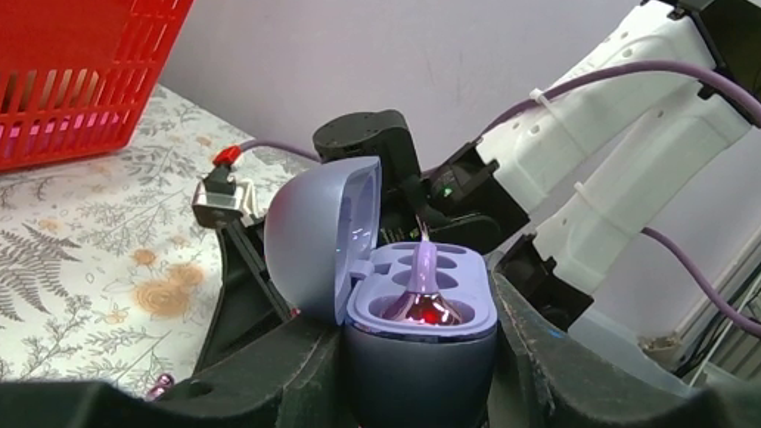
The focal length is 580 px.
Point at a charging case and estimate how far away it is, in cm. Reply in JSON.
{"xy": [419, 378], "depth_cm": 9.2}
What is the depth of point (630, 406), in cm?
6.7
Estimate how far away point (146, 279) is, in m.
0.487
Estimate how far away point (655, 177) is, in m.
0.467
